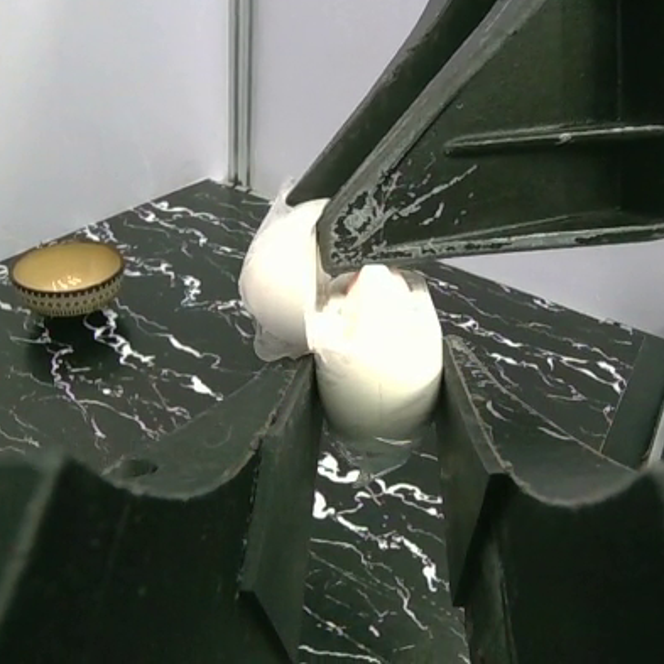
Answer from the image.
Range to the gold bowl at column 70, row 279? 70.2 cm
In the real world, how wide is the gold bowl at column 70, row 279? 10.6 cm
